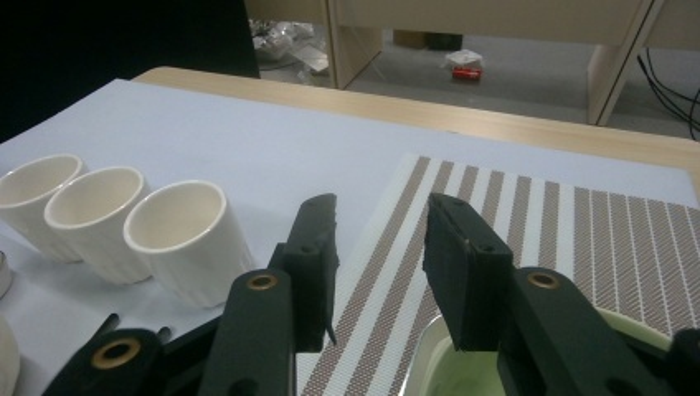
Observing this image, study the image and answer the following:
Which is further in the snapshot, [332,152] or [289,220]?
[332,152]

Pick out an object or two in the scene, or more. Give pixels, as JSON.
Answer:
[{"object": "pale green dish", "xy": [461, 372]}]

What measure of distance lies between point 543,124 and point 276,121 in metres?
0.306

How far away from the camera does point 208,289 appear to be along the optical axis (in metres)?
0.232

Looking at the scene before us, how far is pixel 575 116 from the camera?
1.556 metres

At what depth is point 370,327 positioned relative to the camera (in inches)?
9.00

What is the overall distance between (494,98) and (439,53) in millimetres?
612

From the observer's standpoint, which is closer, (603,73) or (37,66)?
(37,66)

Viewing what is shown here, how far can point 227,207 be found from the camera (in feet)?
0.737

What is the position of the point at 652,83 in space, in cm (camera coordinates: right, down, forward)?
(139.6, -53.3, 164.1)

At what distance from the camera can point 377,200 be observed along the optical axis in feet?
1.023

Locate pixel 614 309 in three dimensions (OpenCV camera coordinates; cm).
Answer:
(16.6, 6.9, 22.3)

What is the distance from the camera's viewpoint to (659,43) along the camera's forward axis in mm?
1221

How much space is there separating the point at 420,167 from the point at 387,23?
1437mm

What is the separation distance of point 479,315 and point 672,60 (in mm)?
2372

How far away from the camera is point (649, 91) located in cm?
164.4

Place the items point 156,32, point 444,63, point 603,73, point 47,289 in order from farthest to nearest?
point 444,63, point 603,73, point 156,32, point 47,289

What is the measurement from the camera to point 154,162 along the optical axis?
0.385 m
